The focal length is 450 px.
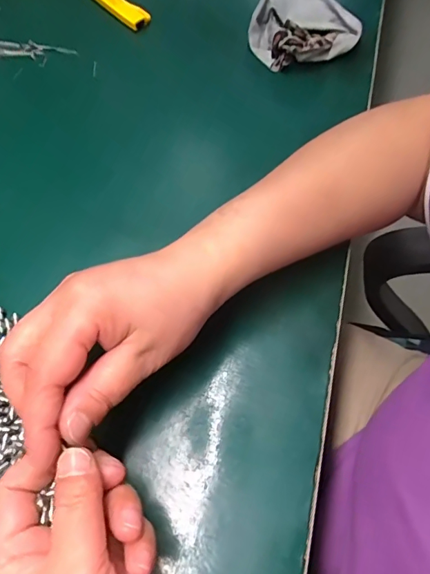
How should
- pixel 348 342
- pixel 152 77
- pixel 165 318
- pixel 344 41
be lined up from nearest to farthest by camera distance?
pixel 165 318 → pixel 344 41 → pixel 348 342 → pixel 152 77

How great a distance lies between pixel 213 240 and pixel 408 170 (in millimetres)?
142

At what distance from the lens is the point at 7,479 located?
20.8cm

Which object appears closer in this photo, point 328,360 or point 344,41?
point 328,360

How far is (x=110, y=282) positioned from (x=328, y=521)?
25.8 centimetres

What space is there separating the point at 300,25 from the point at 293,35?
0.106 feet

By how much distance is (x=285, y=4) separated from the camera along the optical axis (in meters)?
0.425

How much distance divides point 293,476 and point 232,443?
1.47 inches

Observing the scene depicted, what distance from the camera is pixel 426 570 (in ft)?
0.699

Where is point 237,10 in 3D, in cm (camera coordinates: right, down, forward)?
(2.5, -30.3, 47.9)

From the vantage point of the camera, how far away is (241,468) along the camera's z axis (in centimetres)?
25.4

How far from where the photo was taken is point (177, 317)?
0.223m

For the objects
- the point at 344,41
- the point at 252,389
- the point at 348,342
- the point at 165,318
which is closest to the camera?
the point at 165,318

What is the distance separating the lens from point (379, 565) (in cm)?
23.8

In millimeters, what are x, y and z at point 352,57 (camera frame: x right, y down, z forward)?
(125, -209, 403)

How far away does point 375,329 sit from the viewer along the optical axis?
2.008 feet

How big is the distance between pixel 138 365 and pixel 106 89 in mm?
599

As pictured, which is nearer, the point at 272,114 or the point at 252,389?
the point at 252,389

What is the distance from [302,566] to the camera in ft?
0.762

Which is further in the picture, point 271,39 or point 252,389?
point 271,39

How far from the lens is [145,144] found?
74.6 centimetres

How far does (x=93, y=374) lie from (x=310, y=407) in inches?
5.19

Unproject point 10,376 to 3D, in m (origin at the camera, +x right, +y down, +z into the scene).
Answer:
(-0.098, 0.043, 0.212)
